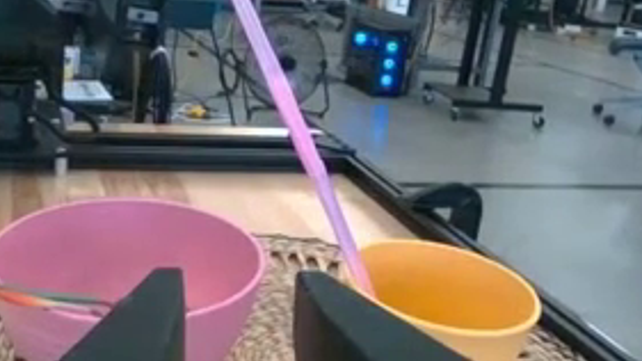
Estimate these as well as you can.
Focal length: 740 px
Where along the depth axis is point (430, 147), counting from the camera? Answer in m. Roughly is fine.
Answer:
4.2 meters
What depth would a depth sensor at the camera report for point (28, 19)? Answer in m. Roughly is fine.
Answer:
0.5 meters
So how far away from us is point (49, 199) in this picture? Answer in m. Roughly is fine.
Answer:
0.7 meters
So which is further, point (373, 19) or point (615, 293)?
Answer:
point (373, 19)
